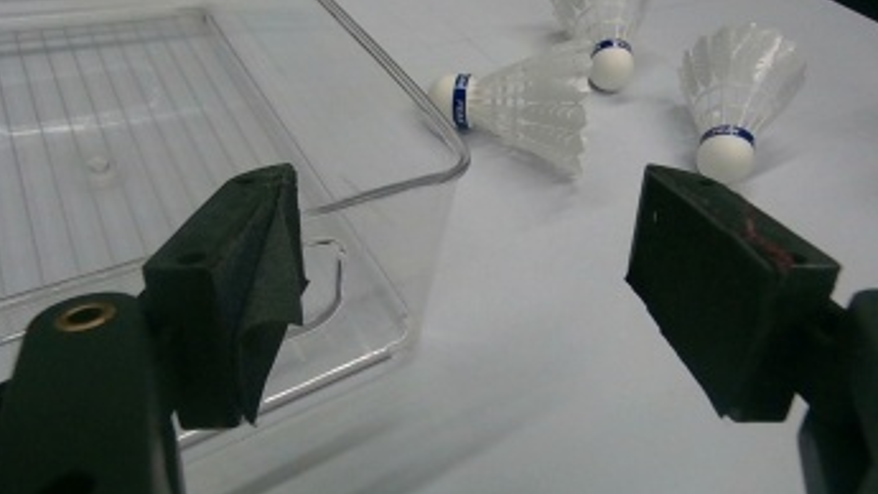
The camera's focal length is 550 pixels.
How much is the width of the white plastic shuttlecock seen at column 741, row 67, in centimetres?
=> 5.5
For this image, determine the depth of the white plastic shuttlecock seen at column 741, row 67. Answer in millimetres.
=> 277
